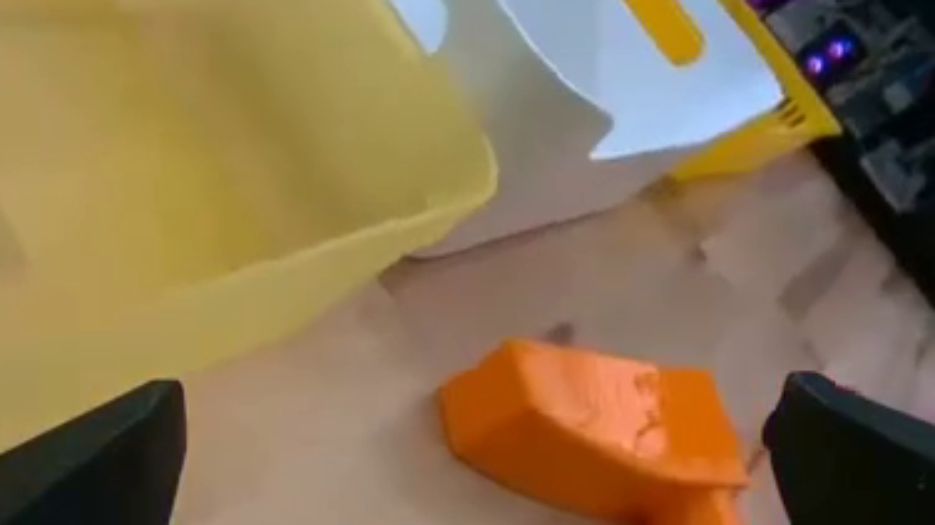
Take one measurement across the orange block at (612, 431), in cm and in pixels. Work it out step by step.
Real size ~ 4.9 cm
Opposite edges: (571, 512), (648, 364)
Apparent size = sqrt((648 - 571)**2 + (512 - 364)**2) = 167 px
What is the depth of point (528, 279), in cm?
28.2
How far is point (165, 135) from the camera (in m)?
0.213
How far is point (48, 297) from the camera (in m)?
0.168
